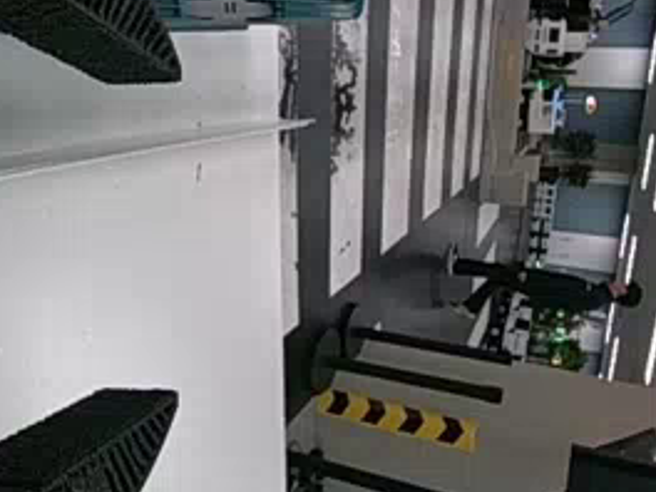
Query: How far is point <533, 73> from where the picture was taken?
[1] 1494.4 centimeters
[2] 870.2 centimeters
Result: 2
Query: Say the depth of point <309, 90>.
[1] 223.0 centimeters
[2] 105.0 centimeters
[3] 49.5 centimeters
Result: 1
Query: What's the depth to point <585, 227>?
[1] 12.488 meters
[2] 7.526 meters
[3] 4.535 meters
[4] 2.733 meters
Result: 1
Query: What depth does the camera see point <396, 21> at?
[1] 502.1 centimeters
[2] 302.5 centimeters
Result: 2
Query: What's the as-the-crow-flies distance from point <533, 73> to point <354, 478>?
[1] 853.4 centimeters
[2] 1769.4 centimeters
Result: 1
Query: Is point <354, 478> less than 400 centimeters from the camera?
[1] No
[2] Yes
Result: 2
